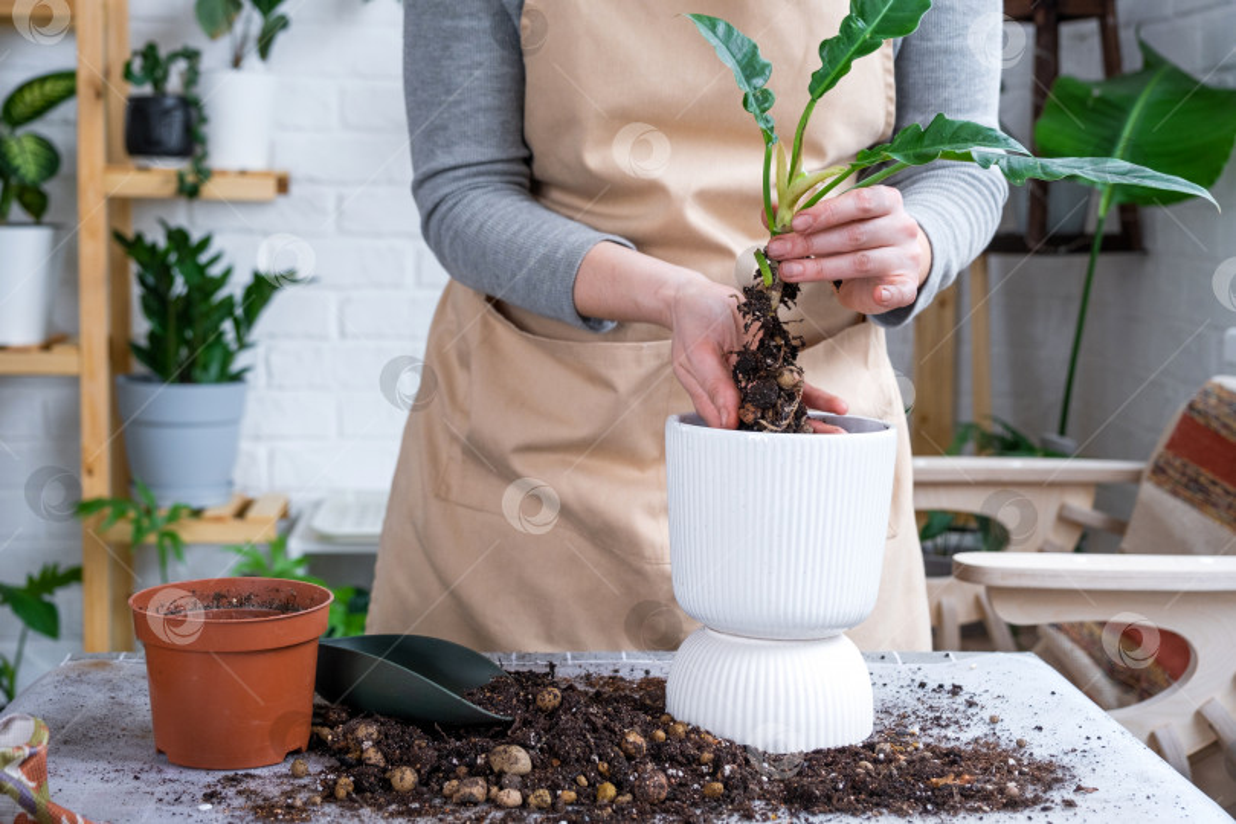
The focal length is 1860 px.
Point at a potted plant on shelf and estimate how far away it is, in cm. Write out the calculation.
Pixel: (186, 366)
Opposite edges: (180, 501), (193, 238)
Size in the image = √((193 - 180)² + (501 - 238)²) = 263 px
True size ≈ 36.6 cm
Depth = focal length × true size / size in the image = 1860 × 36.6 / 263 = 258.8 cm
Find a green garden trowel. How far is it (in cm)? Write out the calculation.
Pixel: (405, 678)
Opposite edges: (318, 664), (510, 719)
Size in the image = √((510 - 318)² + (719 - 664)²) = 200 px
True size ≈ 14.1 cm
Depth = focal length × true size / size in the image = 1860 × 14.1 / 200 = 131.1 cm
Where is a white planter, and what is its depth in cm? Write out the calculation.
Pixel: (775, 577)
Opposite edges: (769, 751), (782, 437)
Size in the image = √((782 - 769)² + (751 - 437)²) = 314 px
True size ≈ 21.6 cm
Depth = focal length × true size / size in the image = 1860 × 21.6 / 314 = 127.9 cm
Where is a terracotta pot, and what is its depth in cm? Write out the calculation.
Pixel: (231, 667)
Opposite edges: (214, 768), (244, 579)
Size in the image = √((244 - 214)² + (768 - 579)²) = 191 px
True size ≈ 12.7 cm
Depth = focal length × true size / size in the image = 1860 × 12.7 / 191 = 123.7 cm
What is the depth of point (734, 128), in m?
1.581
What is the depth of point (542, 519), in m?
1.588
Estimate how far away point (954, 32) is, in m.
1.582
